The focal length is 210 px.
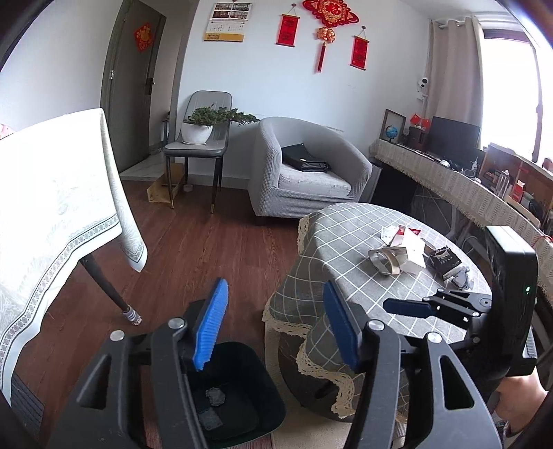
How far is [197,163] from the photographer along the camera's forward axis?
1.68 meters

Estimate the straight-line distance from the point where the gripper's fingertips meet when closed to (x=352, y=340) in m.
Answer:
0.06

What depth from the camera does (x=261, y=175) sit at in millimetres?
1137

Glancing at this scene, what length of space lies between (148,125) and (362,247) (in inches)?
112.42

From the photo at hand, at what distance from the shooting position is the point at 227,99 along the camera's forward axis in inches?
54.24

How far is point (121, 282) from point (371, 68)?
2.31 meters

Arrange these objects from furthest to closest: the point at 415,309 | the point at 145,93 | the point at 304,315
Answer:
the point at 145,93
the point at 304,315
the point at 415,309

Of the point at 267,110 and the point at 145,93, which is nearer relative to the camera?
the point at 267,110

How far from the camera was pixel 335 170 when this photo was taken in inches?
55.86

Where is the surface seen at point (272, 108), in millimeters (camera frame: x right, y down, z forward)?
(-15, -953, 1498)

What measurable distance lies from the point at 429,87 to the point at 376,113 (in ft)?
2.39

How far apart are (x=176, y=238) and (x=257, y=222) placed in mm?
530

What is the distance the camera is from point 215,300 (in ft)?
0.34

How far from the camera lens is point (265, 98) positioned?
4.745 ft

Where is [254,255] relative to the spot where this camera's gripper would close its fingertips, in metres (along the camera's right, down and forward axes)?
(-0.108, 0.103, 0.978)

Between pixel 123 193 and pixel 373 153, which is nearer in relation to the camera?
pixel 123 193

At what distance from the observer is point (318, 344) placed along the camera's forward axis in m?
0.27

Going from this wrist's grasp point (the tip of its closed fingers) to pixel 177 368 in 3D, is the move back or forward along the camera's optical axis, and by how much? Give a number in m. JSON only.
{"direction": "back", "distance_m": 0.072}

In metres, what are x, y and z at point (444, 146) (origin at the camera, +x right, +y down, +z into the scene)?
(1.436, -0.696, 1.272)

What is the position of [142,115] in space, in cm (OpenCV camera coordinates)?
(-161.0, -138.0, 194.9)

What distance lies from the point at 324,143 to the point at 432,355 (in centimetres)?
161.9

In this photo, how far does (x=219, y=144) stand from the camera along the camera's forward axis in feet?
4.39

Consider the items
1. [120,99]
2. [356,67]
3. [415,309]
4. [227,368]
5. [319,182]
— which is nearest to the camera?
[415,309]

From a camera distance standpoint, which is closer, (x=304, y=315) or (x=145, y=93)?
(x=304, y=315)

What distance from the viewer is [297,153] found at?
144.0 cm

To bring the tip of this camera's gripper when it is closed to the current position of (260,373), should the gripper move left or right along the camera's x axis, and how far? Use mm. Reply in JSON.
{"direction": "left", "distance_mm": 32}

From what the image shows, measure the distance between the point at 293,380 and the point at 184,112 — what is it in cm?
184.9
